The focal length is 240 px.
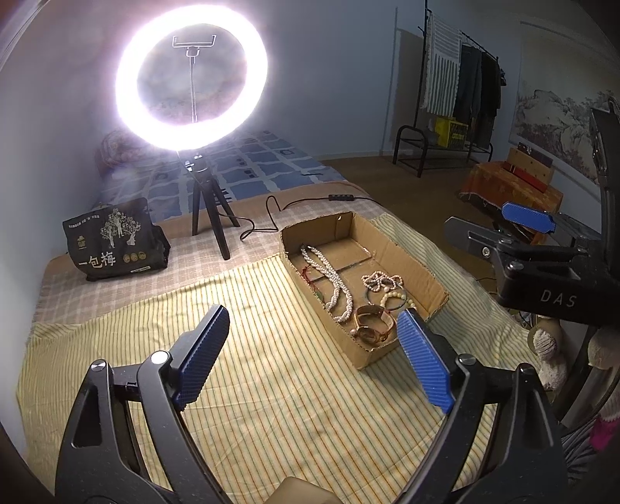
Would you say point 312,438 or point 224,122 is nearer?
point 312,438

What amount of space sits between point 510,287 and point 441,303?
0.283 meters

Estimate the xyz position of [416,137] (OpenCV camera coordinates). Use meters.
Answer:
(1.045, -1.051, 2.023)

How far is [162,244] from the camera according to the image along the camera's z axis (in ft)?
1.384

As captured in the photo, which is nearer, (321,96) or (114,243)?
(114,243)

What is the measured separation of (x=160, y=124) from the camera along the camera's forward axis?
0.988 feet

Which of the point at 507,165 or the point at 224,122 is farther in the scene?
the point at 507,165

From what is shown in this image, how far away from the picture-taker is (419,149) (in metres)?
2.275

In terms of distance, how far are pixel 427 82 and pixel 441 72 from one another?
0.739 ft

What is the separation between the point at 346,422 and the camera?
8.85 inches

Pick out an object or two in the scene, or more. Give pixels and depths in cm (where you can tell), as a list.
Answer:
- striped yellow cloth (251,387): 25.7 cm
- clothes rack (461,97): 159.8 cm
- open cardboard box (410,263): 37.5 cm
- black printed bag (112,240): 34.8 cm
- brown-strapped watch (372,323)
- lit ring light (192,81)

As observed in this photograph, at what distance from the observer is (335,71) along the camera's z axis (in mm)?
1528

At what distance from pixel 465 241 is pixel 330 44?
1.972 metres

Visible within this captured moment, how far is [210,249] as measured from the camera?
472mm

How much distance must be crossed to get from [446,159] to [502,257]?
9.278 feet

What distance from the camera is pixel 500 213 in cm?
125.3

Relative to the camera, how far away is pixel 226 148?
1131mm

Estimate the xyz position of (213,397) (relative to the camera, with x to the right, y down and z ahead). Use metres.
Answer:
(-0.122, 0.193, 0.240)
